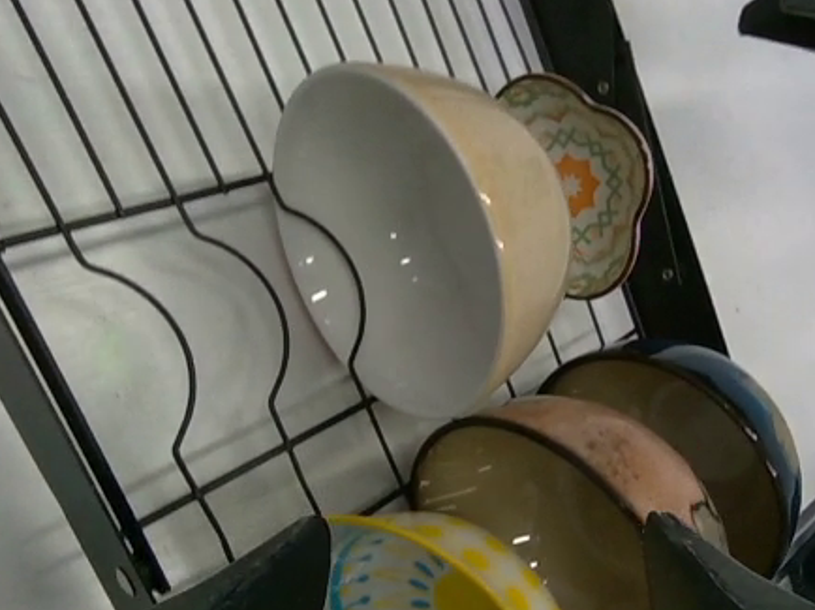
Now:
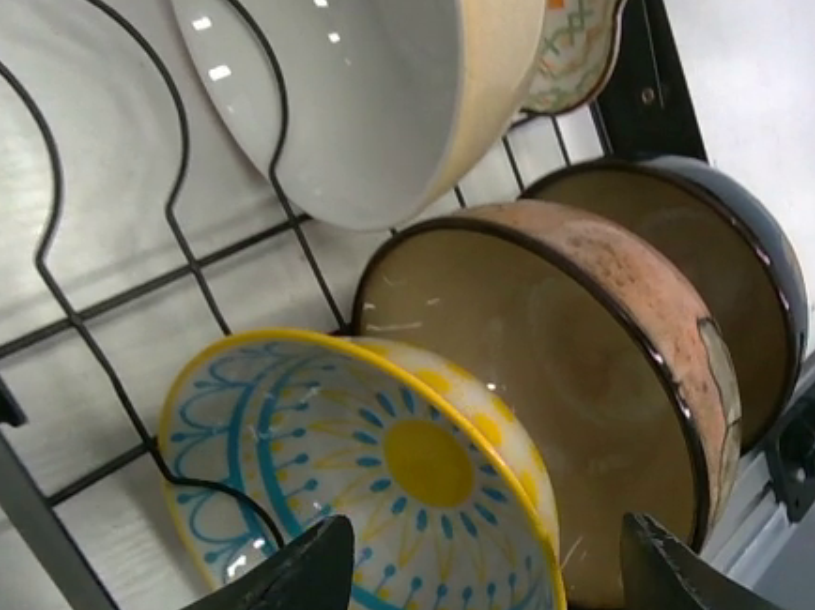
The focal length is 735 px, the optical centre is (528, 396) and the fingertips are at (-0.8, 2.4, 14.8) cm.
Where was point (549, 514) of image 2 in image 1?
out of view
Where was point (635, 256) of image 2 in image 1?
[641, 453]
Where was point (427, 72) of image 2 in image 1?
[479, 284]
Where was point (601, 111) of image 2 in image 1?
[630, 289]
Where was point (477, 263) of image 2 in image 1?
[515, 448]
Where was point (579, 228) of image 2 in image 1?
[595, 429]
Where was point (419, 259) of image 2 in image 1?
[467, 444]
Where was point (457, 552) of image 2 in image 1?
out of view
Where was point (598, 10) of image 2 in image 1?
[622, 211]
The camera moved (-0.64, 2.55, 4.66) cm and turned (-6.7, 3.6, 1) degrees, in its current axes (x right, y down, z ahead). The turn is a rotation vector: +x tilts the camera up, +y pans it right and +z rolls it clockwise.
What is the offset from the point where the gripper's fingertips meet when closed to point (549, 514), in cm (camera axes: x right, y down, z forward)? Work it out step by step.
Same point in image 1: out of view, so can't triangulate
Estimated depth: about 17.2 cm
Right of the camera = (x - centre x) * depth / focal length = (549 - 528) * 17.2 / 735 = 0.5 cm
Down from the camera = (y - centre y) * depth / focal length = (514 - 396) * 17.2 / 735 = 2.8 cm
From the fingertips = (right, down, depth) - fingertips = (0.5, 2.8, 17.2) - (-0.8, 2.4, 14.8) = (1.3, 0.4, 2.4) cm
Between the fingers? no
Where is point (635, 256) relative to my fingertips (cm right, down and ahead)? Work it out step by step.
Same point in image 1: (641, 453)
Lens distortion: small
With the camera's turn undone = (641, 453) rotated by (6.7, -3.6, -1) degrees = (594, 365)
Parallax in y = 365 - 256 = 109 px
Pixels from centre = 365 - 396 = -31 px
Depth = (focal length * move down - pixels from centre * move ahead) / parallax = (735 * 2.55 - (-31) * 4.66) / 109 = (1874.25 - (-144.46)) / 109 = 2018.71 / 109 = 18.5 cm
Right of the camera = (x - centre x) * depth / focal length = (635 - 528) * 18.5 / 735 = 2.7 cm
Down from the camera = (y - centre y) * depth / focal length = (256 - 396) * 18.5 / 735 = -3.5 cm
From the fingertips = (right, down, depth) - fingertips = (2.7, -3.5, 18.5) - (-0.8, 2.4, 14.8) = (3.5, -5.9, 3.7) cm
Between the fingers? no
